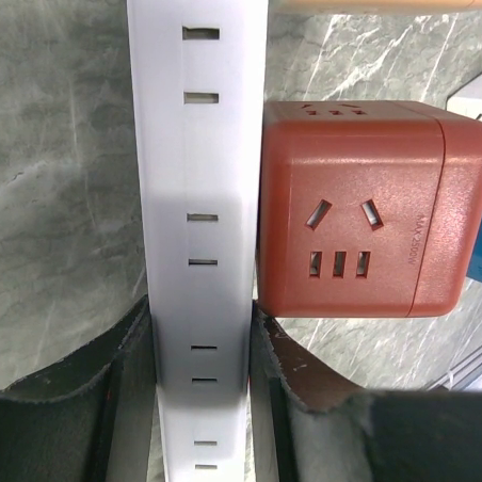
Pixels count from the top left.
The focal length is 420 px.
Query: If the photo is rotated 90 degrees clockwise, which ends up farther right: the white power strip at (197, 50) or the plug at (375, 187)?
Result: the white power strip
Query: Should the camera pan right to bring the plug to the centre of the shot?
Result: yes
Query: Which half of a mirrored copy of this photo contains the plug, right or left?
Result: left
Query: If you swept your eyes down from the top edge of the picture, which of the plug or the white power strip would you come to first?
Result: the white power strip
